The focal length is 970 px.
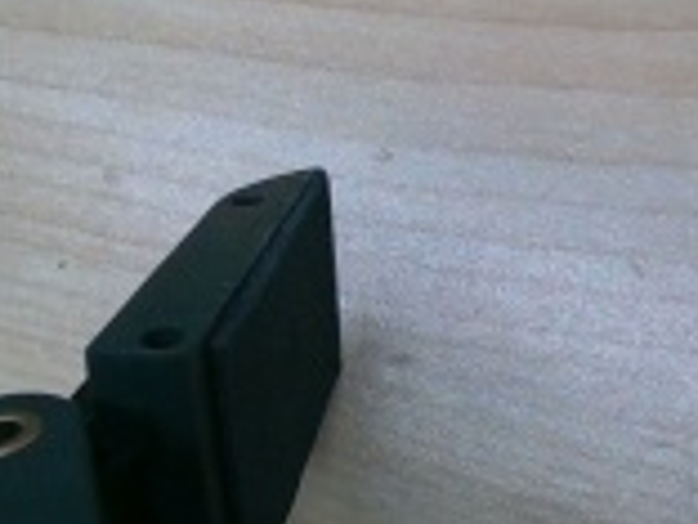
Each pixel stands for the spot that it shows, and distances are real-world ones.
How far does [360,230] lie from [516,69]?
1.20 inches

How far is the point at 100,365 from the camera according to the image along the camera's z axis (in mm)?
70

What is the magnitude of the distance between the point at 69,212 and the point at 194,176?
15mm

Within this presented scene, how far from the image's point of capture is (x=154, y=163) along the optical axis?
12.6cm

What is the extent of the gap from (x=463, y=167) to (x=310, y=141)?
2.0cm

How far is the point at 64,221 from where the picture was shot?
0.124 meters

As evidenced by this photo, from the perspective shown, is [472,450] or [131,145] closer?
[472,450]

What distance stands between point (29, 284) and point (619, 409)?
0.069 m

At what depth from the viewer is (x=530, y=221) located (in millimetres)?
115

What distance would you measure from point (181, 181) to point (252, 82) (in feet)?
0.054

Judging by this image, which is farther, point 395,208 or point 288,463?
point 395,208

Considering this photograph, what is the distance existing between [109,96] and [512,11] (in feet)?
0.176

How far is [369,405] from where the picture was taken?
0.108 metres

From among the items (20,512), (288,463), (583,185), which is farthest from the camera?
(583,185)

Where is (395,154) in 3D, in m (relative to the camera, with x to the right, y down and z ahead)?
(0.006, -0.013, 0.122)

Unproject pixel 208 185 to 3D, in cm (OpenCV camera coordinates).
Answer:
(-1.7, -0.9, 12.4)

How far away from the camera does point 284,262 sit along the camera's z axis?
82mm

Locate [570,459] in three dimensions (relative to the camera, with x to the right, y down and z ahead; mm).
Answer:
(23, 21, 102)

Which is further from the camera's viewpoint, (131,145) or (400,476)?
(131,145)

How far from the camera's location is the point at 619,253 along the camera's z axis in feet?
0.365

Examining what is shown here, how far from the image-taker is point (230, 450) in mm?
71

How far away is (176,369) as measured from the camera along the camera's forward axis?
68 mm

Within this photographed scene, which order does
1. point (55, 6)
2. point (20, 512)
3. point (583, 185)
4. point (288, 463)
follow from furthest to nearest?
point (55, 6)
point (583, 185)
point (288, 463)
point (20, 512)
